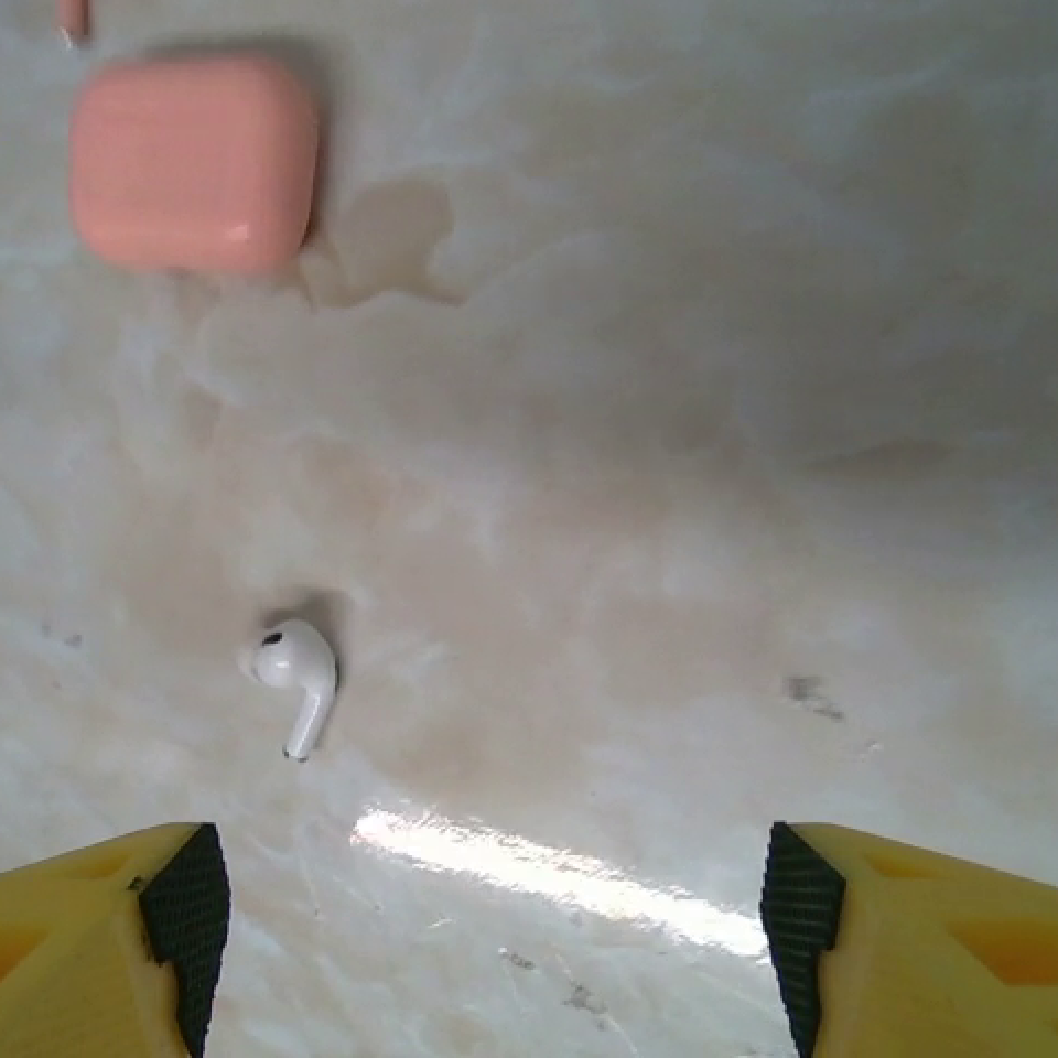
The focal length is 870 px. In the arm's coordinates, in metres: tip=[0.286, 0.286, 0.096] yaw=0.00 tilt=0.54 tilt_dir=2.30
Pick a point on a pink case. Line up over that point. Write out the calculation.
Pink case: at (190, 148)
Going straight down, the gripper lands at: (653, 694)
Offset right in the picture ≈ -0.092 m
Offset up in the picture ≈ 0.111 m
Picture right, in the arm's axes = (cos(yaw), sin(yaw)) = (cos(0.00), sin(0.00)) = (1.000, 0.000)
Picture up, in the arm's axes = (-sin(yaw), cos(yaw)) = (0.000, 1.000)
Move = offset right × picture right + offset up × picture up = -0.092 × (1.000, 0.000) + 0.111 × (0.000, 1.000) = (-0.092, 0.111) m
New position = tip + move = (0.286, 0.286) + (-0.092, 0.111) = (0.194, 0.397) m
Length of the move = √((-0.092)² + 0.111²) = 0.144 m
Already lined up (within 0.02 m)? 0.144 ≥ 0.02, so no
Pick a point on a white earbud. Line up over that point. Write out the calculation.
White earbud: at (294, 655)
Going straight down, the gripper lands at: (653, 694)
Offset right in the picture ≈ -0.075 m
Offset up in the picture ≈ 0.005 m
Picture right, in the arm's axes = (cos(yaw), sin(yaw)) = (cos(0.00), sin(0.00)) = (1.000, 0.000)
Picture up, in the arm's axes = (-sin(yaw), cos(yaw)) = (0.000, 1.000)
Move = offset right × picture right + offset up × picture up = -0.075 × (1.000, 0.000) + 0.005 × (0.000, 1.000) = (-0.075, 0.005) m
New position = tip + move = (0.286, 0.286) + (-0.075, 0.005) = (0.211, 0.291) m
Length of the move = √((-0.075)² + 0.005²) = 0.075 m
Already lined up (within 0.02 m)? 0.075 ≥ 0.02, so no
